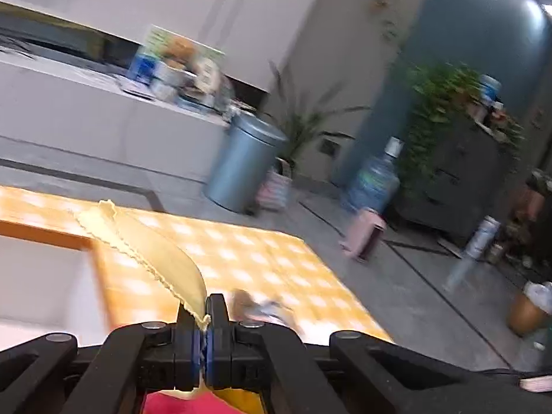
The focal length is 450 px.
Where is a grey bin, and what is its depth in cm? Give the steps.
Location: (247, 160)
Edge pixels: (220, 206), (264, 121)
Apparent span = √((264 − 220)² + (206 − 121)²) = 96 px
True span ≈ 44.4 cm
Distance = focal length × true span / apparent span = 450 × 44.4 / 96 = 208.1 cm
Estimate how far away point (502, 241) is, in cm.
413.0
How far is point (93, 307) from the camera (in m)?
0.364
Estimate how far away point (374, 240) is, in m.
2.214
